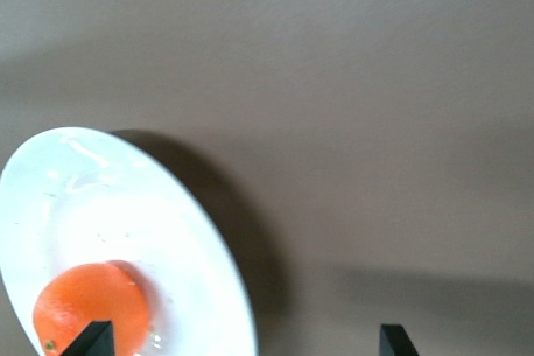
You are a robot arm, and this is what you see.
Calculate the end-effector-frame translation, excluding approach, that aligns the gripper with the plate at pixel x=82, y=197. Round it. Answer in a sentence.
The move is 5 in to the left and 1 in up.
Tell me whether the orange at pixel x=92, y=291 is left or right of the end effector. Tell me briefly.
Hmm, left.
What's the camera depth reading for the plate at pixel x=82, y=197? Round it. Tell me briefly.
Around 12 in.
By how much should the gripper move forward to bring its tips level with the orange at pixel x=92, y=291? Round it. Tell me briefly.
4 in or so.
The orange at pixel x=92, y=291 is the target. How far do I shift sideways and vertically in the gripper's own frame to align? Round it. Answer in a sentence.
To center the orange at pixel x=92, y=291 on the tool axis, the gripper moves 4 in to the left and 1 in down.
